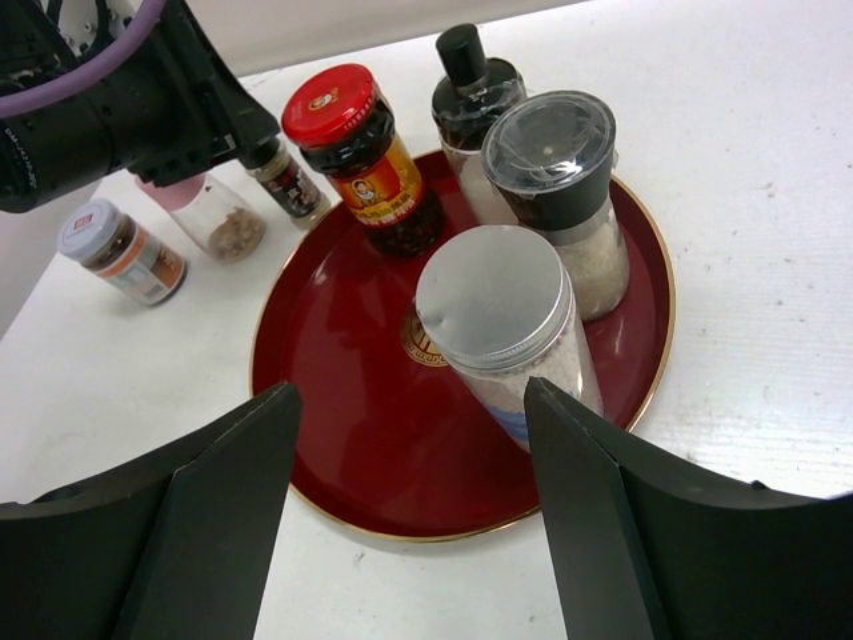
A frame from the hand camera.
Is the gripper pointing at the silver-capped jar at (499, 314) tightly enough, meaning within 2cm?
No.
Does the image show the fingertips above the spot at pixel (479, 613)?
Yes.
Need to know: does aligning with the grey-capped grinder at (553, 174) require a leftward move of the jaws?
No.
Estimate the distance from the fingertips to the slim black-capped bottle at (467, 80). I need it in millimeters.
Roughly 220mm.
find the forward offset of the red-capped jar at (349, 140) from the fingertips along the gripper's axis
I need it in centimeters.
Roughly 21.0cm.
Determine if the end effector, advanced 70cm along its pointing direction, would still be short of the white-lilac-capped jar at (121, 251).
No.
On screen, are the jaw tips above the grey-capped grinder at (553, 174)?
No.
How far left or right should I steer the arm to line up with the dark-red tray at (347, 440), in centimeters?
5.1cm to the left.
